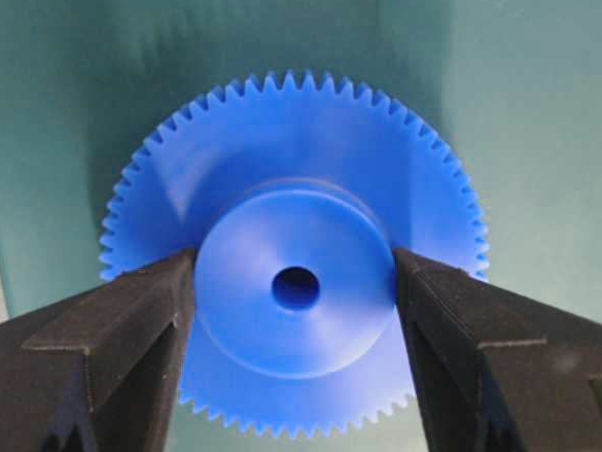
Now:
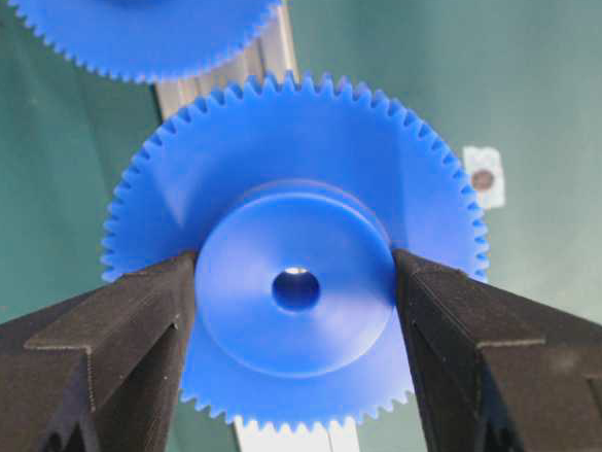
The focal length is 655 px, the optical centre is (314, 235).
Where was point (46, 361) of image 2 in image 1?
on the gripper
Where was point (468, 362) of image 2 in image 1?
on the gripper
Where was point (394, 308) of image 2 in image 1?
moved
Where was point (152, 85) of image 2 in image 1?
out of view
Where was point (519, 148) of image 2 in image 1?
hidden
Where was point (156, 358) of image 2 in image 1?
on the gripper
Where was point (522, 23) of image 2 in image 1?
out of view
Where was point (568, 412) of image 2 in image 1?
on the gripper
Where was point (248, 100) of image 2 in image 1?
moved
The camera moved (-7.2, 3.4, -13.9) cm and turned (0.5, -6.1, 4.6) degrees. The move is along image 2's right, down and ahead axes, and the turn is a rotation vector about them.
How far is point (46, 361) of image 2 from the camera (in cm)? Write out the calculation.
Same point in image 1: it moves with the camera, so can't triangulate
Estimated depth ~ 9.4 cm
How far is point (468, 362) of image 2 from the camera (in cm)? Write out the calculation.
Same point in image 1: it moves with the camera, so can't triangulate
Estimated depth ~ 10.3 cm
